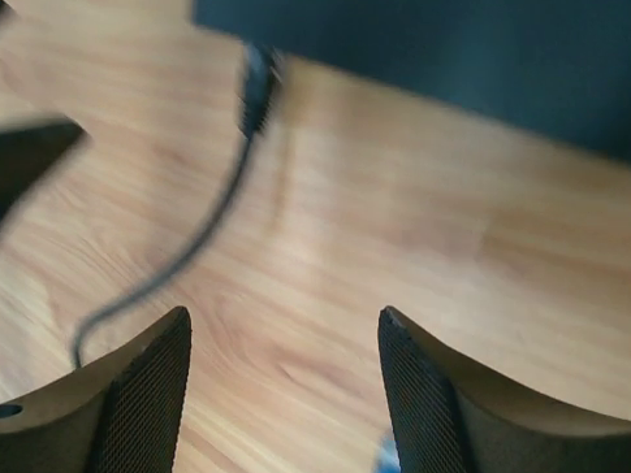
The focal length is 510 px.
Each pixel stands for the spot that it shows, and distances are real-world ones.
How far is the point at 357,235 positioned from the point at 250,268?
0.212 feet

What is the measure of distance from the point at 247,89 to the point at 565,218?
4.55 inches

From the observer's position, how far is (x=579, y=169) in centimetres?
14.3

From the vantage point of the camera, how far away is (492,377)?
9.2 cm

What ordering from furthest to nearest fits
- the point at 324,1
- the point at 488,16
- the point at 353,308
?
the point at 353,308 > the point at 324,1 > the point at 488,16

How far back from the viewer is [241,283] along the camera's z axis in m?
0.24

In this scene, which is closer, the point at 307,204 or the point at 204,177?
the point at 307,204

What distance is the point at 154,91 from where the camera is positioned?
0.25 m

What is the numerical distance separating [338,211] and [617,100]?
0.10 meters

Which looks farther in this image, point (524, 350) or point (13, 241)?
point (13, 241)

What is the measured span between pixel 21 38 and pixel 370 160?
26.5 centimetres

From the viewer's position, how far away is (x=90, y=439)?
0.07 m

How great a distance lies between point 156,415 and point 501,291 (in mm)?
114

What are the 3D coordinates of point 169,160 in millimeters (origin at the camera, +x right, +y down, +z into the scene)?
(-74, -38, 253)

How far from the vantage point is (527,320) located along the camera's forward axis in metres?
0.16

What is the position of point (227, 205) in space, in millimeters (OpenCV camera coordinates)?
(-40, -14, 224)

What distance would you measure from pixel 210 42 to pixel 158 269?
132mm

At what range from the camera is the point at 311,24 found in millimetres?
154

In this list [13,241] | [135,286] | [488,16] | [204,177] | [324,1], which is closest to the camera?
[488,16]

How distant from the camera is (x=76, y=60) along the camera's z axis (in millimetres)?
282

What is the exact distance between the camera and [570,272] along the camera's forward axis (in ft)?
0.50

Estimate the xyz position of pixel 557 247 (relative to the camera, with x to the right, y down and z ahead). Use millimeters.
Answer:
(71, 3, 152)
